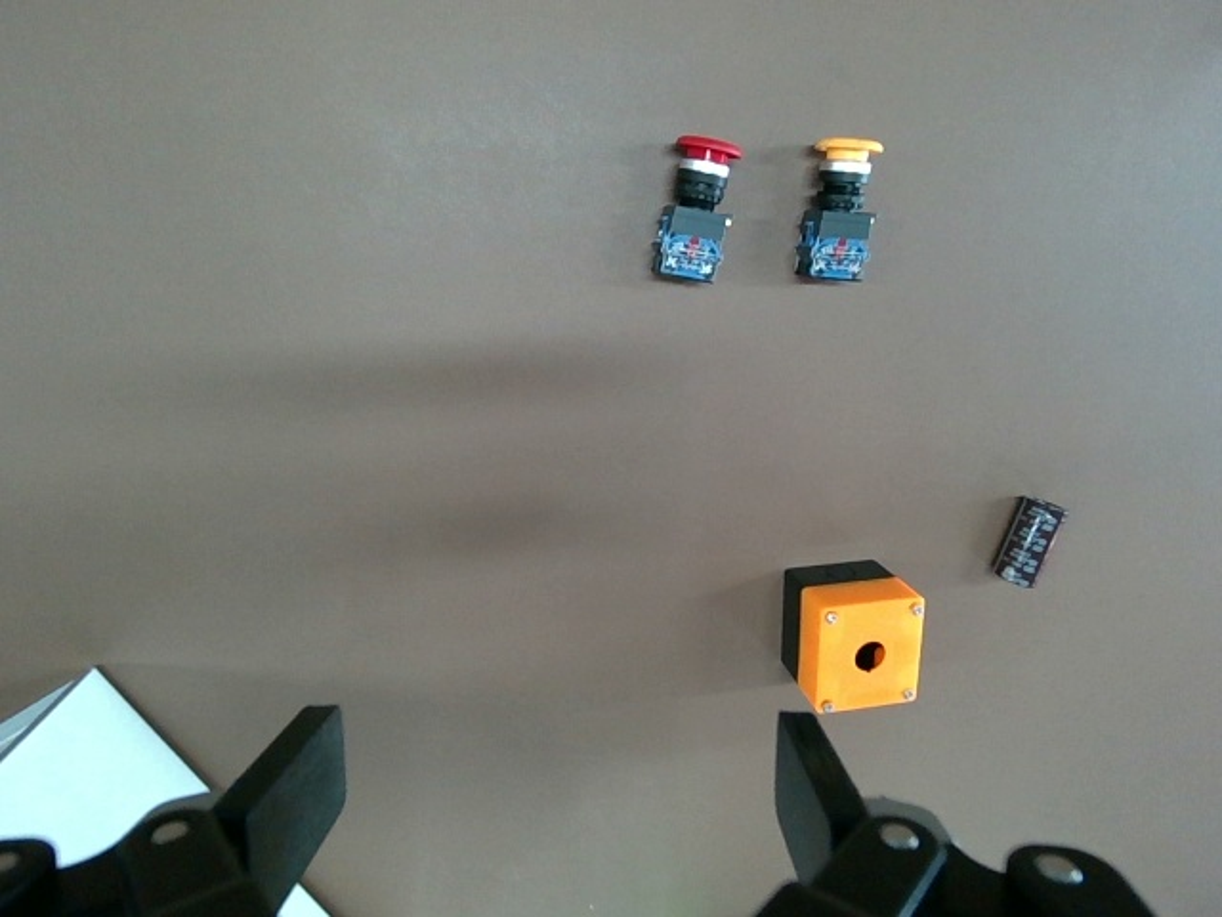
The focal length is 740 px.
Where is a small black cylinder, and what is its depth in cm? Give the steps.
Location: (1032, 541)
Opposite edges: (1010, 581), (1043, 502)
Apparent size = sqrt((1043 - 1010)^2 + (581 - 502)^2) = 86 px
True size ≈ 6.2 cm
Depth = focal length * true size / apparent size = 740 * 6.2 / 86 = 53.3 cm
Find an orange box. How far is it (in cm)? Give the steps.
Location: (858, 640)
Opposite edges: (854, 564), (854, 709)
Apparent size = 709 - 564 = 145 px
True size ≈ 9.8 cm
Depth = focal length * true size / apparent size = 740 * 9.8 / 145 = 50.0 cm
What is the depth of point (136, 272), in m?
0.407
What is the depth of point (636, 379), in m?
0.470
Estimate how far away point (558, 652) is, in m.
0.514
